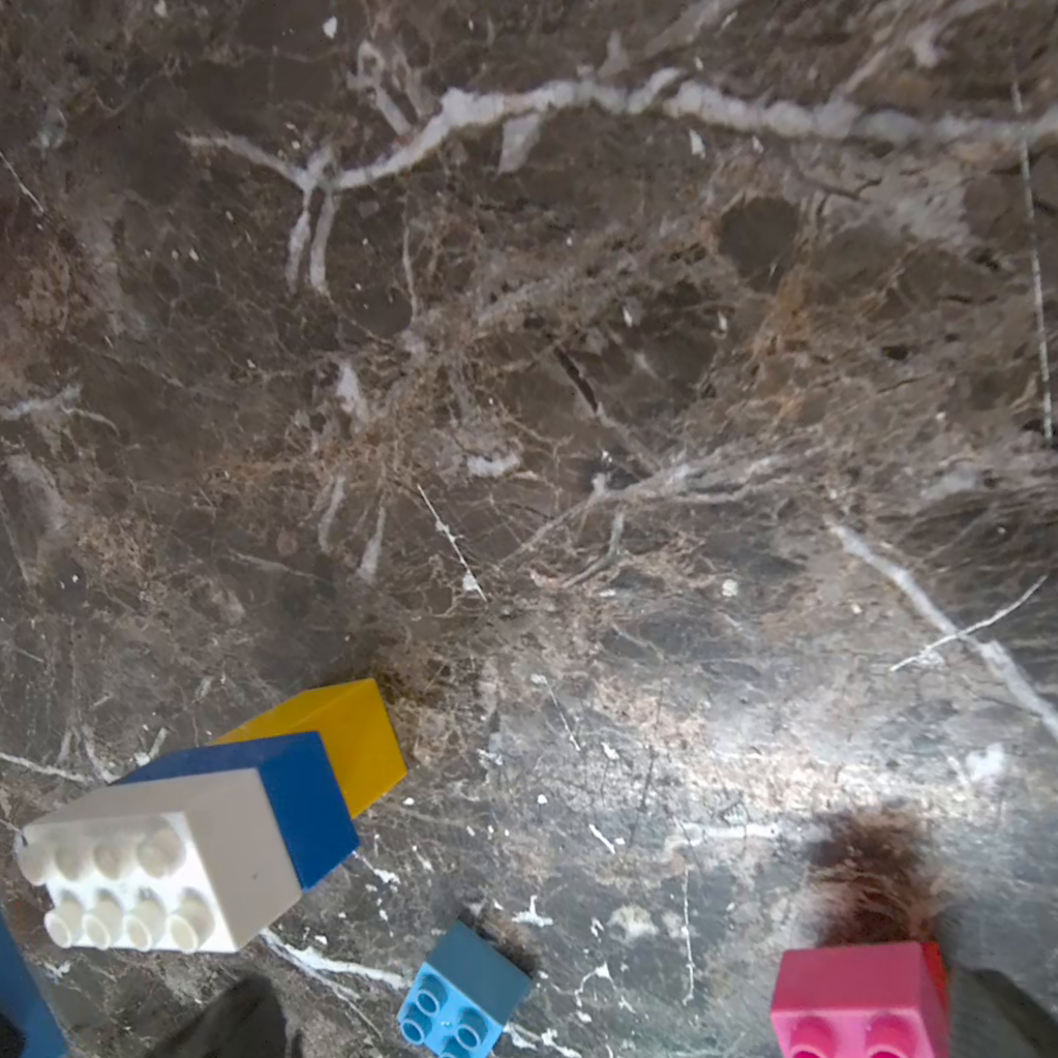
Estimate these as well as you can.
The small light blue lego brick at (465,993) measures 1.3 inches across.
